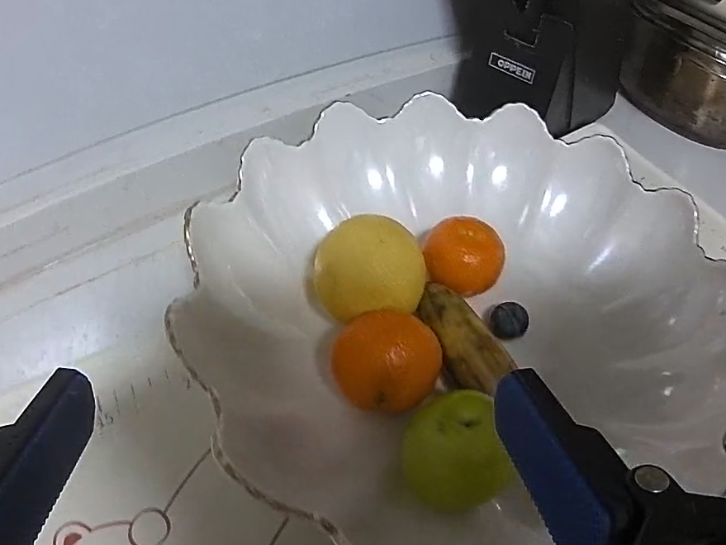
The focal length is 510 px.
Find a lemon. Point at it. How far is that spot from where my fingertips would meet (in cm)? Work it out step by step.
Where the fingertips would meet: at (292, 363), depth ≈ 13.1 cm
Lemon: at (366, 263), depth ≈ 22.8 cm
Ahead = object depth − fingertip depth = 22.8 − 13.1 = 9.7 cm
Right of the fingertips ≈ 3.3 cm
Down from the fingertips ≈ -2.0 cm
Total distance = √(ahead² + right² + down²) = √(9.7² + 3.3² + (-2.0)²) = 10.4 cm
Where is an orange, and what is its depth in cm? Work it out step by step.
Pixel: (384, 353)
Opposite edges: (379, 410), (393, 311)
Size in the image = √((393 − 379)² + (410 − 311)²) = 100 px
Actual size ≈ 4.2 cm
Distance from the camera = focal length × actual size / size in the image = 510 × 4.2 / 100 = 21.4 cm
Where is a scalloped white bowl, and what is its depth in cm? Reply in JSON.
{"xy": [632, 316], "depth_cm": 24.0}
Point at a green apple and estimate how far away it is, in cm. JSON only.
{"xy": [453, 457], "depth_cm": 16.4}
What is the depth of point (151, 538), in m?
0.186
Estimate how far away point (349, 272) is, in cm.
22.9
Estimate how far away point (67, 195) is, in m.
0.298
